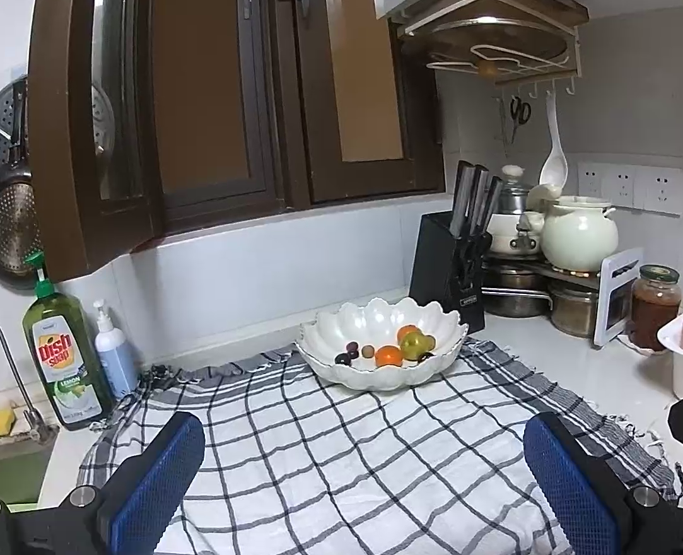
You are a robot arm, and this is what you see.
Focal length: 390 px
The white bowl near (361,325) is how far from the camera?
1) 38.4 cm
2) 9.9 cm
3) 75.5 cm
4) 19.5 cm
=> 3) 75.5 cm
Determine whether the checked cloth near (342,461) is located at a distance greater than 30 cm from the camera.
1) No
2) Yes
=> 2) Yes
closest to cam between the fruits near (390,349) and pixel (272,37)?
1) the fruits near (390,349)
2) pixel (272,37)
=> 1) the fruits near (390,349)
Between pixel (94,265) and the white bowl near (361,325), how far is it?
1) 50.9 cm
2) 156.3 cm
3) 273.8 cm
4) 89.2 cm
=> 1) 50.9 cm
